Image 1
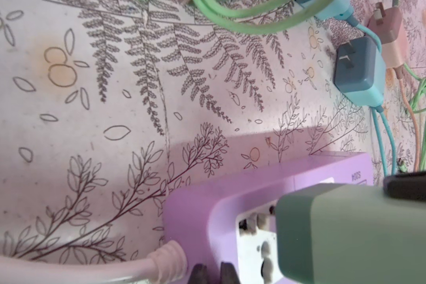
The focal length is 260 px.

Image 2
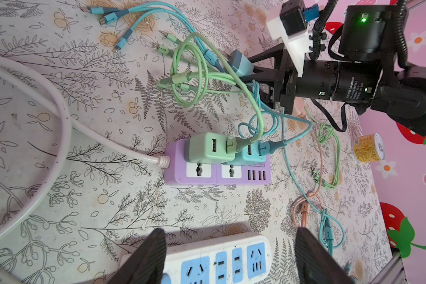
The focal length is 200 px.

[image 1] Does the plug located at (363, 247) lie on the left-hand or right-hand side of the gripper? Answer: The plug located at (363, 247) lies to the gripper's right.
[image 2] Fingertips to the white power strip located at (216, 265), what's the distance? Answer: The white power strip located at (216, 265) lies roughly 17.2 cm from the fingertips.
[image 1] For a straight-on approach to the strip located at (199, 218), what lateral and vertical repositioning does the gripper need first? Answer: To aim the arm at the strip located at (199, 218), jog it 0.5 cm left and 1.5 cm up.
